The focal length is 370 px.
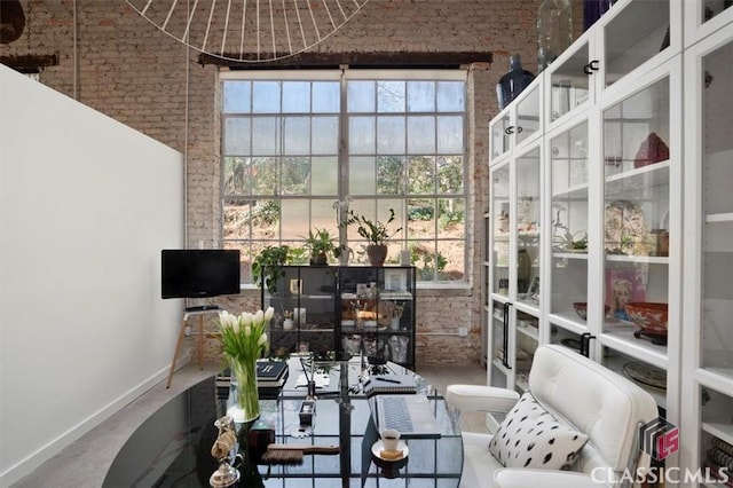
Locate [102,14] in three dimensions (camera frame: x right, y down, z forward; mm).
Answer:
(-2986, -2598, 4215)

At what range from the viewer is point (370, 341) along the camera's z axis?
12.8 ft

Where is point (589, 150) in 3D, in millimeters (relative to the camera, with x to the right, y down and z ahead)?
(1122, -470, 1877)

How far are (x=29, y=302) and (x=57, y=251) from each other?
38cm

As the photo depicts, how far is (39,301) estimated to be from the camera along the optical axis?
93.3 inches

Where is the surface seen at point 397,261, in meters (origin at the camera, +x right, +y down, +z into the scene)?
(0.37, 0.21, 4.33)

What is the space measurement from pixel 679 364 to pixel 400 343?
2773 mm

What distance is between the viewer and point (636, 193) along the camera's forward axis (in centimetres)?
170

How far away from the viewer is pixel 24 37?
4215mm

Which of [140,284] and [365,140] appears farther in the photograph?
[365,140]

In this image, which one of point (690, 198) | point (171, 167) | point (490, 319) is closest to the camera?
point (690, 198)

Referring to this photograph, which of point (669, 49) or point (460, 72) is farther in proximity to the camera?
point (460, 72)

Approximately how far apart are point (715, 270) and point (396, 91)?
3.76 m

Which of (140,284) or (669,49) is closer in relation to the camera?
(669,49)

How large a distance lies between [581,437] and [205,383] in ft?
5.93

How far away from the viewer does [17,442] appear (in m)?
2.19

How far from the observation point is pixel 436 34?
421 centimetres

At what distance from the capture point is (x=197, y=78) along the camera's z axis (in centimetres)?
425

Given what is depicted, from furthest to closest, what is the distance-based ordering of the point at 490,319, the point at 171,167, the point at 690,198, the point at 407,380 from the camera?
the point at 171,167, the point at 490,319, the point at 407,380, the point at 690,198

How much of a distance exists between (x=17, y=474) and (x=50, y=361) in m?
0.64

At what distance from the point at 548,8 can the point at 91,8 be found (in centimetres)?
477

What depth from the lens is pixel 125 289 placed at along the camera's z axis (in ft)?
10.6

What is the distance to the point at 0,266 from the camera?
210cm
